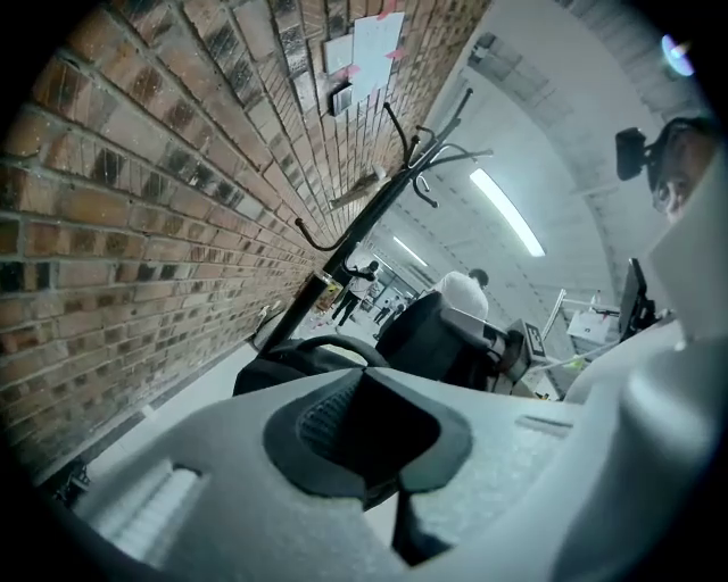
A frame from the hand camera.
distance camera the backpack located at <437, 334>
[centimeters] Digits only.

21.4

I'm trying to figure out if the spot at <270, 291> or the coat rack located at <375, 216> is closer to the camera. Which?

coat rack located at <375, 216>

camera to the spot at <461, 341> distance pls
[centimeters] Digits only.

20.3

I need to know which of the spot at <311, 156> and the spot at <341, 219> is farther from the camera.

spot at <341, 219>

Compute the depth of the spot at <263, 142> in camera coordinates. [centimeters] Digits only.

29.0

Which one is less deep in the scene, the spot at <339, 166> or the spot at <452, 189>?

spot at <339, 166>

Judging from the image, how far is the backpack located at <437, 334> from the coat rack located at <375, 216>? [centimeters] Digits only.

32.9

